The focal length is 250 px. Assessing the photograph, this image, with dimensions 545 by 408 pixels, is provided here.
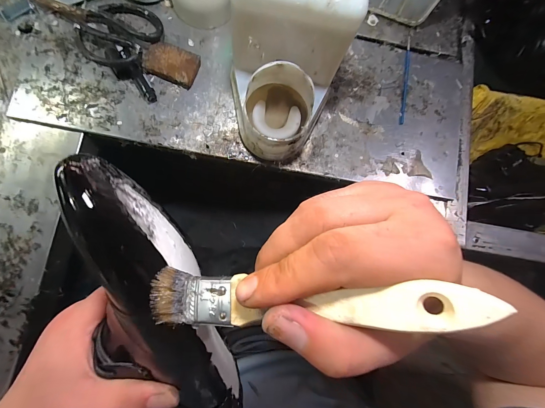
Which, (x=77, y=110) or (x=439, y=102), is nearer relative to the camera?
(x=77, y=110)

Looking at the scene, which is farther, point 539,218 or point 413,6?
point 539,218

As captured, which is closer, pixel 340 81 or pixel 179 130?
pixel 179 130

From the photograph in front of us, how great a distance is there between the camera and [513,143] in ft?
1.75

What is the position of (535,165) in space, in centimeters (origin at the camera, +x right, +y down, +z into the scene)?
(54.1, -8.0, 51.6)

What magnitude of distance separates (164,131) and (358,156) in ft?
0.94

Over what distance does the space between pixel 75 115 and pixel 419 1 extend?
1.748ft

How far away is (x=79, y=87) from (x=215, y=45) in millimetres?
201

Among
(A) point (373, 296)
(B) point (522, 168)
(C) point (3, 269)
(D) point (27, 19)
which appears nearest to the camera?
(A) point (373, 296)

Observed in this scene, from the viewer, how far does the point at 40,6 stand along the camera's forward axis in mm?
354

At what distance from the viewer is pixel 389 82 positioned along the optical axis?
406mm

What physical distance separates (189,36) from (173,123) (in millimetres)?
138

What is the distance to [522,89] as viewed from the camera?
0.46 meters

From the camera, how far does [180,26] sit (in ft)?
1.24

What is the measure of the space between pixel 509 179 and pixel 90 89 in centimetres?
74.1

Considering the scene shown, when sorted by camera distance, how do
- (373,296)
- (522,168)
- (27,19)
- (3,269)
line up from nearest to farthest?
(373,296)
(3,269)
(27,19)
(522,168)

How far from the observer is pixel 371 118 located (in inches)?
15.49

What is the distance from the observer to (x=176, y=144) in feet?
1.17

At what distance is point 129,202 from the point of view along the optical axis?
147 mm

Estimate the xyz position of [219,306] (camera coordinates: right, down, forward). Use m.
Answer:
(-0.026, 0.050, 0.123)

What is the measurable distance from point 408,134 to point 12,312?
23.55 inches

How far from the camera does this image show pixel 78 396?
0.528 ft

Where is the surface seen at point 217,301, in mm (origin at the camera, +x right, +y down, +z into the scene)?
(-27, 48, 123)
